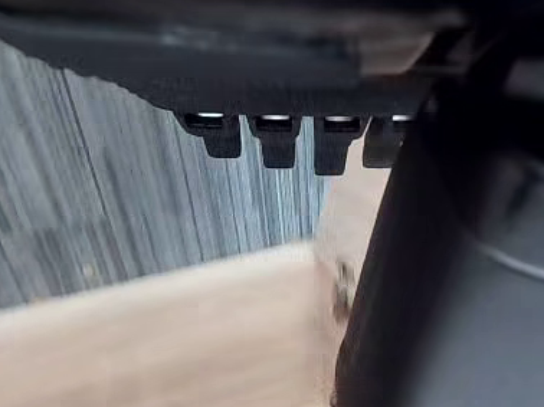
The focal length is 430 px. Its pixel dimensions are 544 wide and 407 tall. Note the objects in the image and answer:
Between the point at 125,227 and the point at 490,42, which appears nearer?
the point at 490,42

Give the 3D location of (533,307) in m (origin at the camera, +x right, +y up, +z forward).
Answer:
(0.027, -0.011, 0.042)

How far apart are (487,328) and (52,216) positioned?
0.684 m

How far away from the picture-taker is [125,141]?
62.3 centimetres

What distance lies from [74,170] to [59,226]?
0.299 feet

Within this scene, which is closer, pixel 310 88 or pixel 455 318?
pixel 455 318

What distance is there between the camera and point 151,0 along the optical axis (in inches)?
1.95

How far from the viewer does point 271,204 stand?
738mm

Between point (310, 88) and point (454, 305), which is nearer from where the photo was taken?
point (454, 305)

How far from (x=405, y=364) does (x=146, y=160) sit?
0.630m

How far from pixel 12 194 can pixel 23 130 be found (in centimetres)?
9.4

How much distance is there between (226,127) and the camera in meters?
0.130

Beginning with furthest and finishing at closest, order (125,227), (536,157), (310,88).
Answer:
(125,227) → (310,88) → (536,157)

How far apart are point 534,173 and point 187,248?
2.339 feet

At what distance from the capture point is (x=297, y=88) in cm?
7.1

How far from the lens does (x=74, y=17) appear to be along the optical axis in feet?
0.176

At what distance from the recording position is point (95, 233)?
670 millimetres

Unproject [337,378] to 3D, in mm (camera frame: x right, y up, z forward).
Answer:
(11, -29, 70)

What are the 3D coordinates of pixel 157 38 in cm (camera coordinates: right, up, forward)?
(-1.4, 2.1, 5.5)

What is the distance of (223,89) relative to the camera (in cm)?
7.5

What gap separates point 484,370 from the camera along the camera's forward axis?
0.150 ft

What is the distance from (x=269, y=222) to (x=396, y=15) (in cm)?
70.7

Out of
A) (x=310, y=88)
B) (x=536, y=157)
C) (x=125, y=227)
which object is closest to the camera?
(x=536, y=157)
